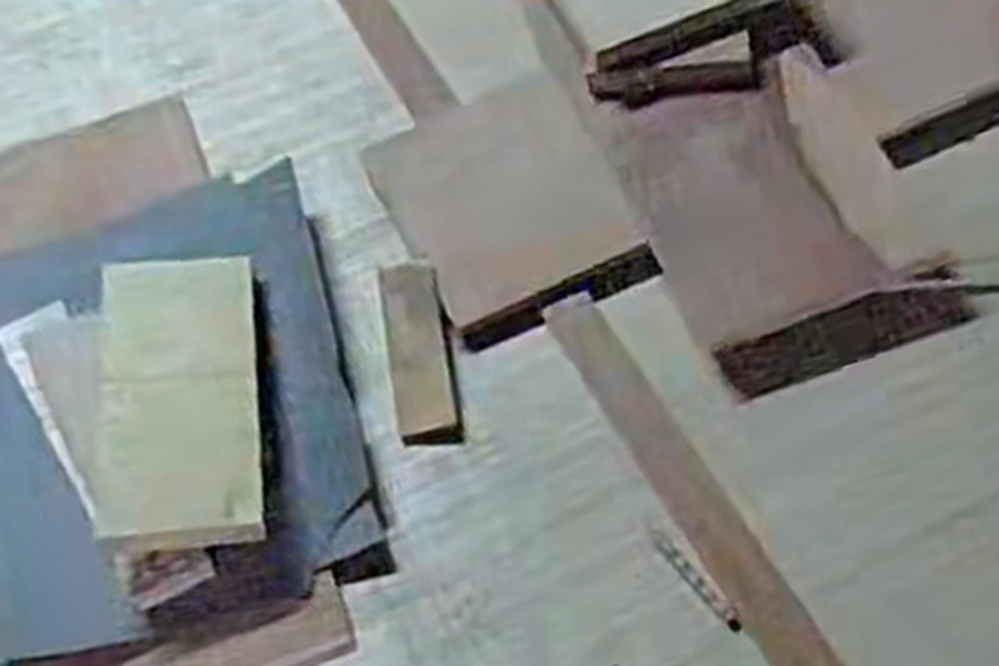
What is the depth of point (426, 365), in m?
0.846
